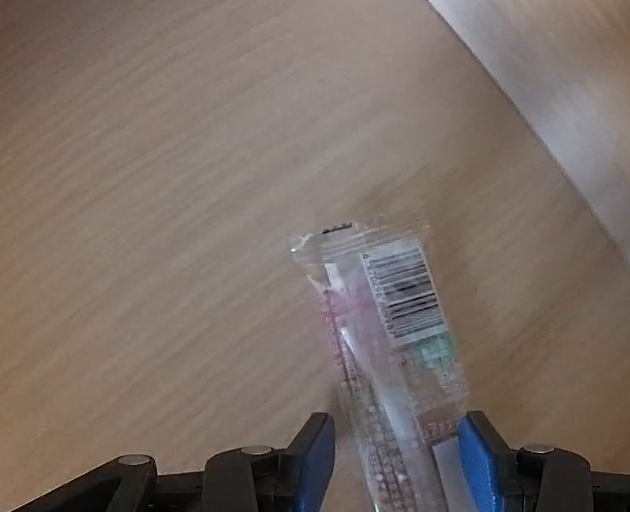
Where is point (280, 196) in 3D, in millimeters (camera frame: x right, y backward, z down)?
(-10, -165, -18)

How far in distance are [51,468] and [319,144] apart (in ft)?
0.410

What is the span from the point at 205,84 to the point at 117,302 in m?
0.070

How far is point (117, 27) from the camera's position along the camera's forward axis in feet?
0.547

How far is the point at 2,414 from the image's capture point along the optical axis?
5.58 inches

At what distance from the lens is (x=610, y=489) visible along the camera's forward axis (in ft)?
0.261

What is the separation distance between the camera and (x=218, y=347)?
153 millimetres

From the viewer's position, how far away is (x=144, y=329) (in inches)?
5.98

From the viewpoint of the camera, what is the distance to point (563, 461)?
0.282ft

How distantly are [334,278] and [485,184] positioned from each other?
6.1 cm

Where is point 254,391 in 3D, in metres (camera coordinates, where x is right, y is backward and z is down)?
(-0.017, -0.153, 0.037)

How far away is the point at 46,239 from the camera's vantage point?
15.3 centimetres

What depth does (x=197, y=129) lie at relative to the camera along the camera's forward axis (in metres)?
0.164

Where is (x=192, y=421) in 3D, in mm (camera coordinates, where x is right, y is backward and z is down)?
(-35, -148, 45)

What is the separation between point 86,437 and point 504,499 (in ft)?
0.371

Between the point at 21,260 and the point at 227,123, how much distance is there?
7.4 centimetres

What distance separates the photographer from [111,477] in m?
0.085

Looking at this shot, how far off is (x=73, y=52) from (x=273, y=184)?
0.082 m
